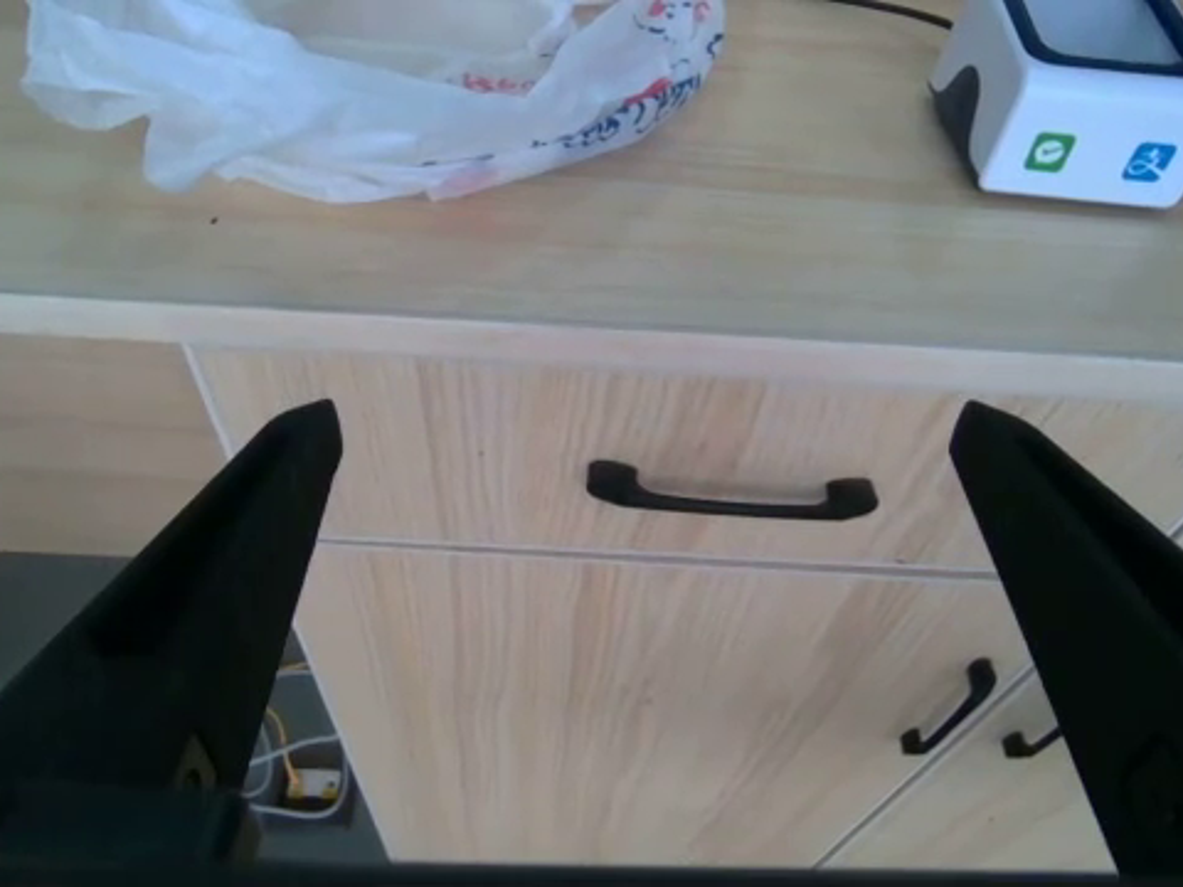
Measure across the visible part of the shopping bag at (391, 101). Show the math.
True size ~ 26.7 cm
Edge pixels: (33, 101), (688, 101)
Size in the image = 688 - 33 = 655 px
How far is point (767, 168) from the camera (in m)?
0.379
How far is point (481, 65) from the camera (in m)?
0.419
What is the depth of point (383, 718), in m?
0.564
